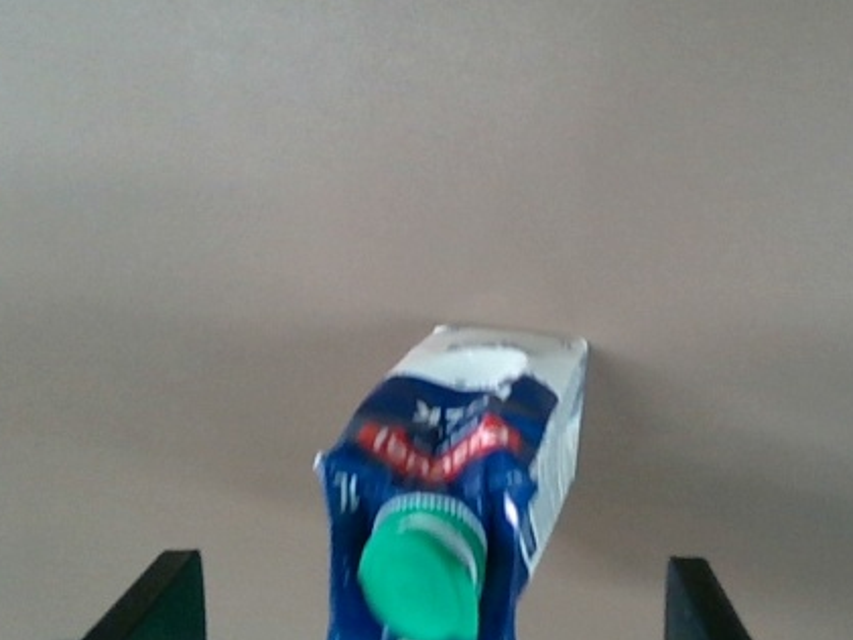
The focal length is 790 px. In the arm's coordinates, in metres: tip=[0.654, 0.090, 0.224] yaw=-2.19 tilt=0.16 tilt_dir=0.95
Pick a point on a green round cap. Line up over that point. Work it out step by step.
Green round cap: at (423, 551)
Going straight down, the gripper lands at: (472, 510)
Error right in the image ≈ -0.010 m
Error up in the image ≈ -0.006 m
Image right, in the arm's axes = (cos(yaw), sin(yaw)) = (cos(-2.19), sin(-2.19)) = (-0.580, -0.814)
Image up, in the arm's axes = (-sin(yaw), cos(yaw)) = (0.814, -0.580)
Move = error right * image right + error up * image up = -0.010 * (-0.580, -0.814) + (-0.006) * (0.814, -0.580) = (0.001, 0.012) m
New position = tip + move = (0.654, 0.090) + (0.001, 0.012) = (0.655, 0.102) m
Distance to move = sqrt(0.001^2 + 0.012^2) = 0.012 m
Lined up before moving (within 0.02 m)? 0.012 < 0.02, so yes
